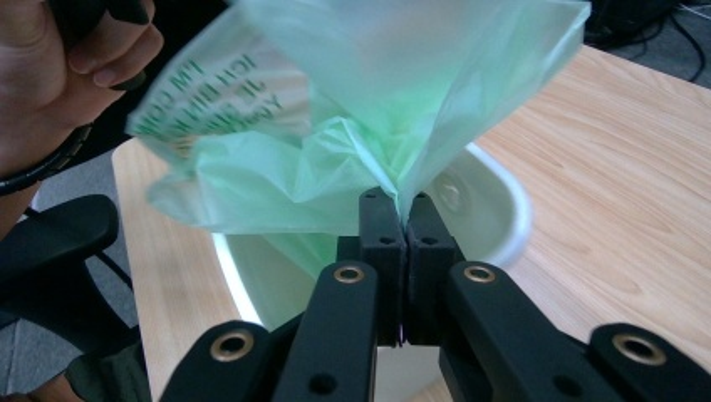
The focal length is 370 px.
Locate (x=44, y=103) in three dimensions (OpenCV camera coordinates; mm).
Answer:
(-167, -53, 194)

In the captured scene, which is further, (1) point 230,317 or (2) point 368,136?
(1) point 230,317

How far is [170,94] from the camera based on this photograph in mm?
184

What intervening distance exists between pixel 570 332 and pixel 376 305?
0.26m

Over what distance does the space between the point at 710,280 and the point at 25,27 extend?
0.43 metres

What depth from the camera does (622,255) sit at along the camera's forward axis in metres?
0.28

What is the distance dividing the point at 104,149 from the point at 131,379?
4.102 ft

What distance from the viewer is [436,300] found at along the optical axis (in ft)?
0.27

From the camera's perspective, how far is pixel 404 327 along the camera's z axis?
0.08 metres

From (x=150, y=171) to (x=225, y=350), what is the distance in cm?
48.4

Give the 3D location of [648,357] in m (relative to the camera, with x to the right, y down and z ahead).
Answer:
(0.042, 0.023, 0.052)

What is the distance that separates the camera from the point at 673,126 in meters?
0.35

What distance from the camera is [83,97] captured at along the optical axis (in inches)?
8.10

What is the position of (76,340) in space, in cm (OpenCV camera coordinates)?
(-38.9, 19.6, 50.5)

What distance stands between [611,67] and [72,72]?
0.52 meters

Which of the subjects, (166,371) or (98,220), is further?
(98,220)

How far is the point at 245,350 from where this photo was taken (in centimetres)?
5.6

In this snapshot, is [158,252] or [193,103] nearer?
[193,103]

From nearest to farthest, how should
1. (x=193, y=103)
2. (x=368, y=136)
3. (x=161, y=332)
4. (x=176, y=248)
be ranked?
(x=368, y=136), (x=193, y=103), (x=161, y=332), (x=176, y=248)

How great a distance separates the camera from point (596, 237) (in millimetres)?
298

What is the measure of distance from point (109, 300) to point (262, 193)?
1213 millimetres

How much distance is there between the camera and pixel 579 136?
0.37 metres

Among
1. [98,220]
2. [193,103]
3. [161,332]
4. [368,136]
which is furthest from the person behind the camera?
[98,220]
